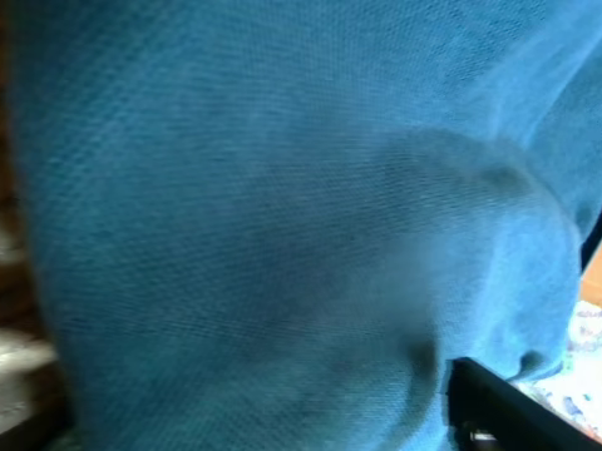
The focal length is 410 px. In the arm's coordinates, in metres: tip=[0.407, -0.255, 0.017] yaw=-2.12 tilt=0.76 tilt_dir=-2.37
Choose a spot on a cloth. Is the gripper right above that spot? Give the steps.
Cloth: at (317, 167)
Where the gripper would land: (302, 370)
Gap right in the image ≈ 0.012 m
Gap up in the image ≈ 0.045 m
Image right, in the arm's axes = (cos(yaw), sin(yaw)) = (cos(-2.12), sin(-2.12)) = (-0.522, -0.853)
Image up, in the arm's axes = (-sin(yaw), cos(yaw)) = (0.853, -0.522)
Move = gap right × image right + gap up × image up = 0.012 × (-0.522, -0.853) + 0.045 × (0.853, -0.522) = (0.032, -0.034) m
New position = tip + move = (0.407, -0.255) + (0.032, -0.034) = (0.439, -0.289) m
Length of the move = √(0.032² + (-0.034)²) = 0.047 m
Lined up (within 0.02 m)? 0.047 ≥ 0.02, so no
